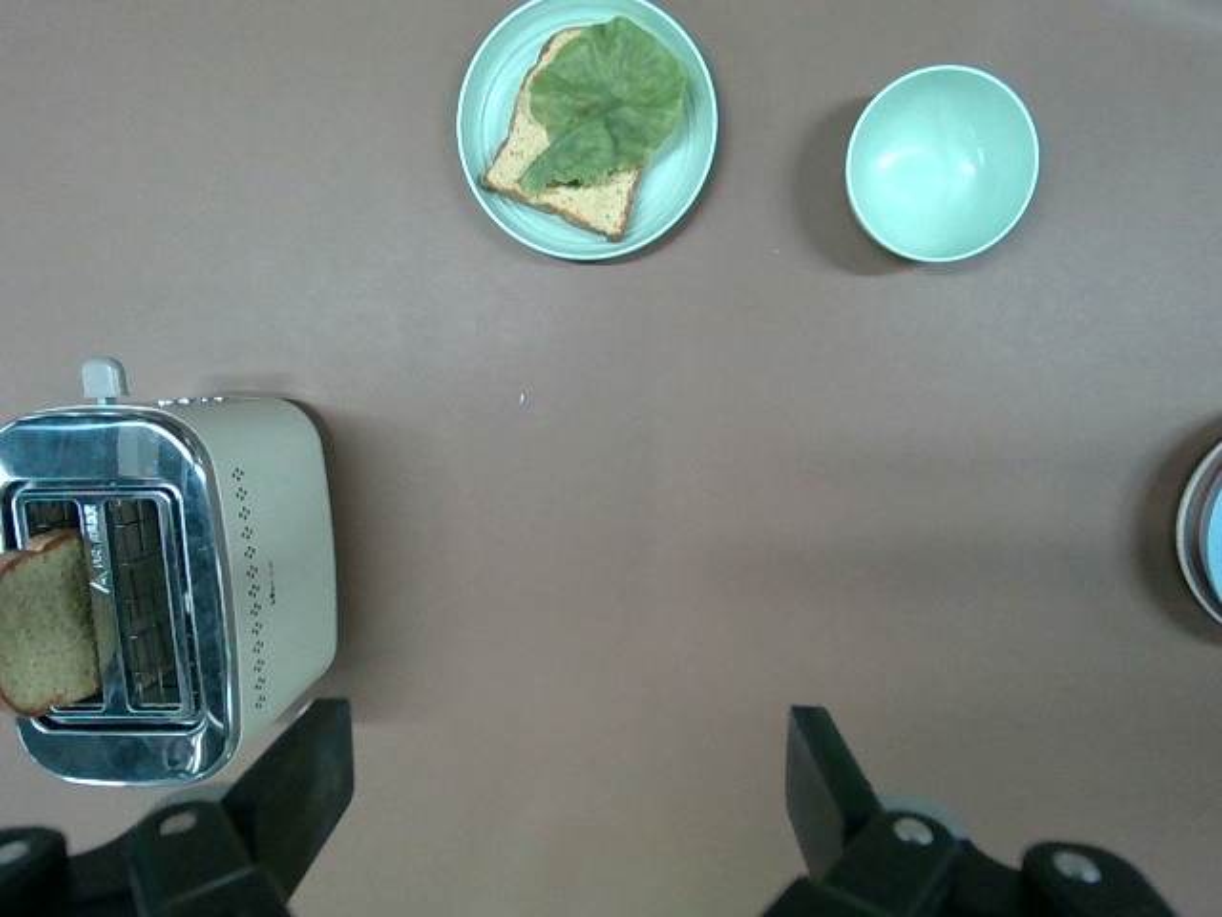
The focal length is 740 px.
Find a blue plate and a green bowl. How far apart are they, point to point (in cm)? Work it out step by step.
Blue plate: at (676, 172), depth ≈ 57.4 cm
Green bowl: at (944, 148), depth ≈ 55.6 cm
Offset across the image ≈ 20.2 cm
Depth offset = 57.4 - 55.6 = 1.8 cm
Total distance = √(offset across the image² + depth offset²) = √(20.2² + 1.8²) = 20.3 cm
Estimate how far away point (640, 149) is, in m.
0.555
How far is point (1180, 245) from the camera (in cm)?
56.9
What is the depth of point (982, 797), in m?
0.636
